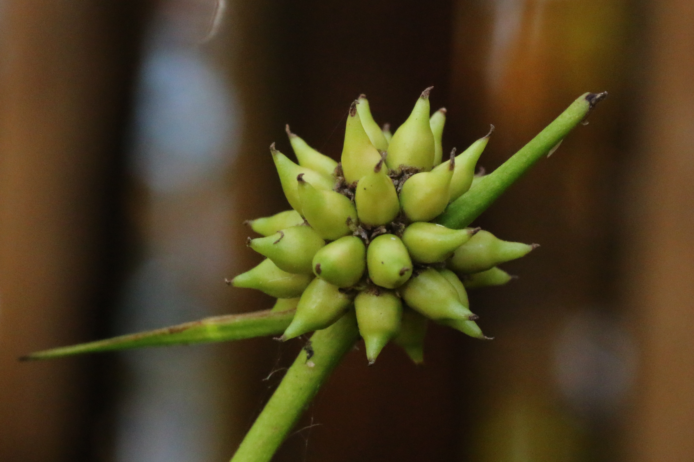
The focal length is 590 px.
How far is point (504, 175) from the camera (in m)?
0.04
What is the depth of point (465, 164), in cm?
4.4
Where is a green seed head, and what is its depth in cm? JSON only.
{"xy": [377, 233], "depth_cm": 4.3}
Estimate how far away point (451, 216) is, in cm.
4.4
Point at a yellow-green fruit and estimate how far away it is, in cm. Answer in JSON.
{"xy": [486, 253], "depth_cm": 4.4}
